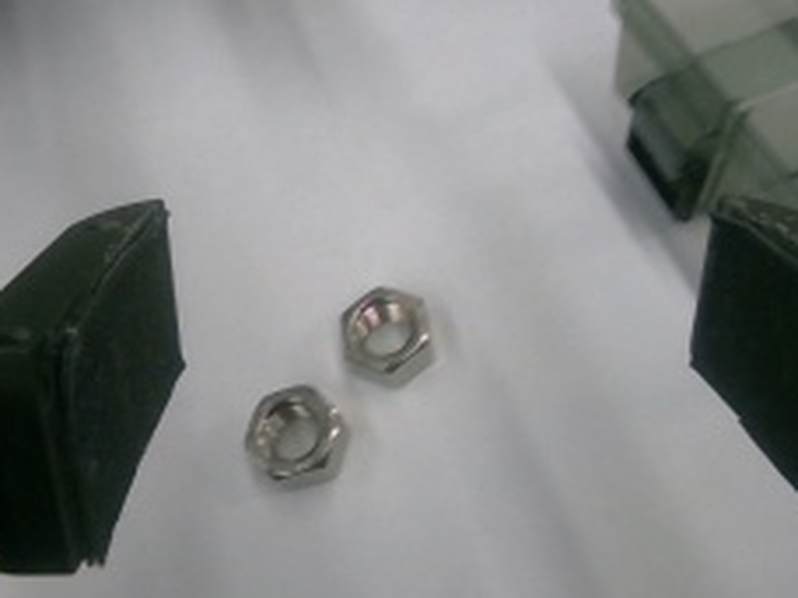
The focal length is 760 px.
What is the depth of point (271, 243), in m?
0.213
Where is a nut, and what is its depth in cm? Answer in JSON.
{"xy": [295, 410], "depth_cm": 18.4}
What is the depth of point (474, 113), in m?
0.224
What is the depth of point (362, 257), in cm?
20.6
